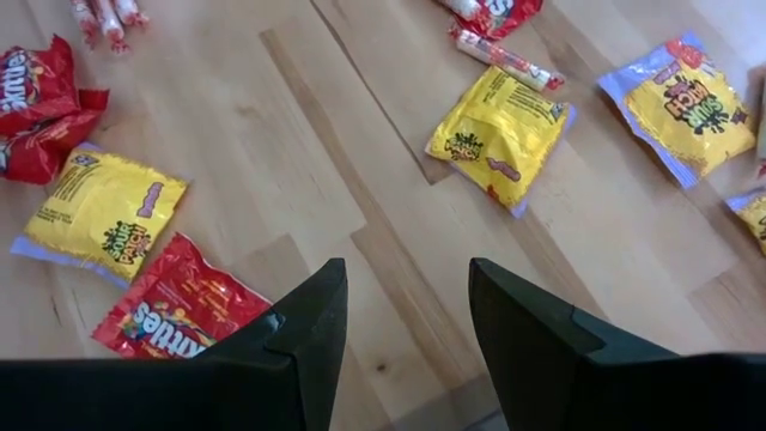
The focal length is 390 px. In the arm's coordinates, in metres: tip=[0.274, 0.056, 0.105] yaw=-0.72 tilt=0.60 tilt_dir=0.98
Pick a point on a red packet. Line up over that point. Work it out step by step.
Red packet: at (180, 314)
Where the gripper would land: (419, 294)
Gap right in the picture ≈ -0.133 m
Gap up in the picture ≈ -0.011 m
Picture right, in the arm's axes = (cos(yaw), sin(yaw)) = (cos(-0.72), sin(-0.72)) = (0.752, -0.659)
Picture up, in the arm's axes = (-sin(yaw), cos(yaw)) = (0.659, 0.752)
Move = gap right * picture right + gap up * picture up = -0.133 * (0.752, -0.659) + (-0.011) * (0.659, 0.752) = (-0.107, 0.079) m
New position = tip + move = (0.274, 0.056) + (-0.107, 0.079) = (0.167, 0.135) m
Distance to move = sqrt((-0.107)^2 + 0.079^2) = 0.133 m
Lined up to begin with (within 0.02 m)? 0.133 >= 0.02, so no
